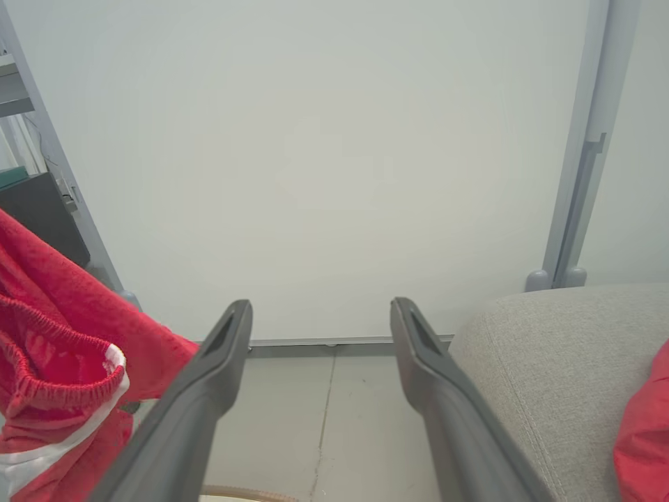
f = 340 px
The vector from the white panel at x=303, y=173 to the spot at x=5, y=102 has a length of 763 mm.
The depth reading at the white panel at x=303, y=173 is 672 mm.
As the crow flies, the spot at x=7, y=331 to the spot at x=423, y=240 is 656 mm.
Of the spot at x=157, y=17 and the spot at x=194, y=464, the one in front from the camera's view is the spot at x=194, y=464.
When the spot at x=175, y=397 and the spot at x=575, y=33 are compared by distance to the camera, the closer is the spot at x=175, y=397.
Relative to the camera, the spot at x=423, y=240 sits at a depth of 717 mm.
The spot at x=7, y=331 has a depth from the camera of 188 mm.
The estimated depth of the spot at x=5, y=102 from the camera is 777 mm.
